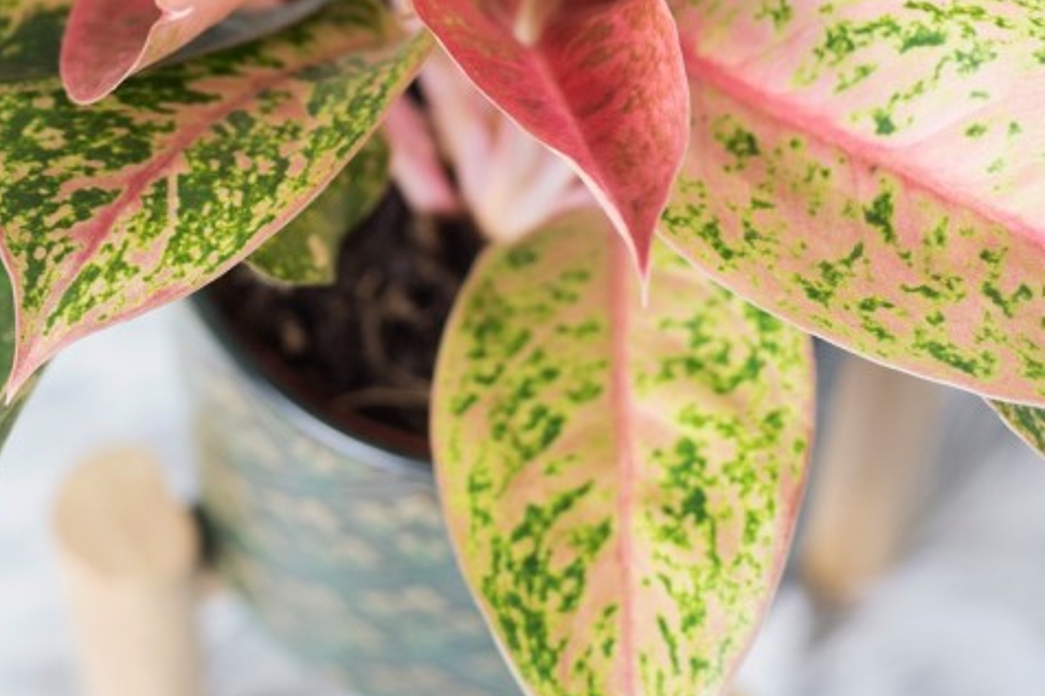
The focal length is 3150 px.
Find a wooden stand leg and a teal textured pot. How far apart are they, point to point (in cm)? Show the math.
Wooden stand leg: at (868, 477), depth ≈ 79.7 cm
Teal textured pot: at (336, 541), depth ≈ 66.3 cm
Gap across the image ≈ 14.0 cm
Depth gap = 79.7 - 66.3 = 13.4 cm
Total distance = √(gap across the image² + depth gap²) = √(14.0² + 13.4²) = 19.4 cm
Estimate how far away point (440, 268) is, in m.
0.684
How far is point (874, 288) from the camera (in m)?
0.496
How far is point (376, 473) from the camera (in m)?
0.625
